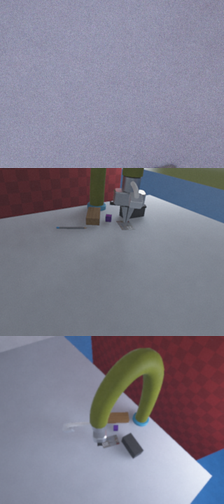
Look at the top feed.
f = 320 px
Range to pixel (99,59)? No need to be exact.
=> Maybe 15 centimeters.
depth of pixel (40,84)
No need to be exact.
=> It's 16 centimeters away.
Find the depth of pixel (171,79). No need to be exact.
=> I'd say 15 centimeters.
